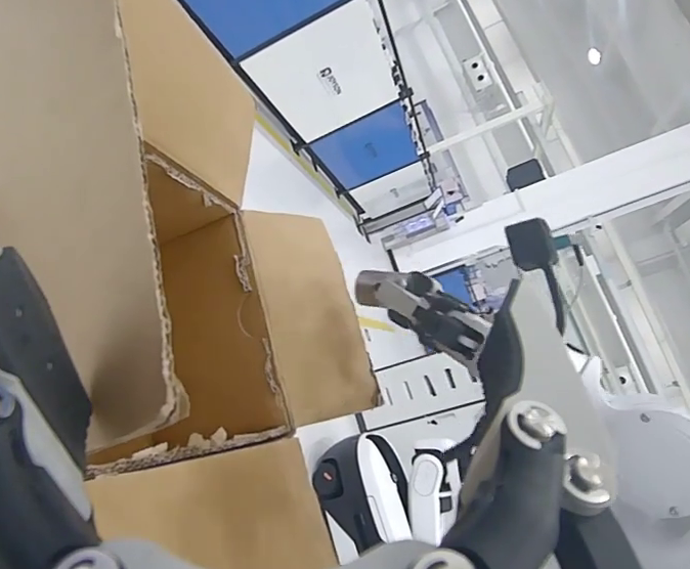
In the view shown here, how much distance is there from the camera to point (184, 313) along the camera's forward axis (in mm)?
464

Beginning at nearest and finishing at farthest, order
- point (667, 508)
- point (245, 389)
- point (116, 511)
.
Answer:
point (116, 511)
point (667, 508)
point (245, 389)

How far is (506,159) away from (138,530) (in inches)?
284.16

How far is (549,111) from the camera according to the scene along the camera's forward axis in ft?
21.497

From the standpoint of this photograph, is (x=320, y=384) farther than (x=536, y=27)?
No

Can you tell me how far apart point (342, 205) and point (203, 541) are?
5185mm

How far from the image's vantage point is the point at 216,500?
0.290 m

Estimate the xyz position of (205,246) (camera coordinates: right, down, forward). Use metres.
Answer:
(-0.140, -0.039, 0.480)

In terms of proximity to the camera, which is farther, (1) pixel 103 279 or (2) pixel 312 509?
(2) pixel 312 509

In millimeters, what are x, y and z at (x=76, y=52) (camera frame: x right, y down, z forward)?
(-92, -81, 152)

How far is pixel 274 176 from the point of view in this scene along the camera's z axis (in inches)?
133.71

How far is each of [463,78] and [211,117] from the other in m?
6.584

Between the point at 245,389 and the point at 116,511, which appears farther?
the point at 245,389

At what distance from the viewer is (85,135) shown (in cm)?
14.5

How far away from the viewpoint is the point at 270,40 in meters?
2.982

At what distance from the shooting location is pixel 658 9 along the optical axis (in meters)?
5.768

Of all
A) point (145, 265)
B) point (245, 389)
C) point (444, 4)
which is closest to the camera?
point (145, 265)

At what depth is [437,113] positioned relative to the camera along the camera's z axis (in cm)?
638.2

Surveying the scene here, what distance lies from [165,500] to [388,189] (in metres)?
5.447

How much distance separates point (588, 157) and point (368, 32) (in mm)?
4100

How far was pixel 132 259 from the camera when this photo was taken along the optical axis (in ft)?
0.422

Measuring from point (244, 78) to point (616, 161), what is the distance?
4.673 meters

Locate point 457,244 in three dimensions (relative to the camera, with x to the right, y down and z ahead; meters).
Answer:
(1.445, -0.534, 6.684)
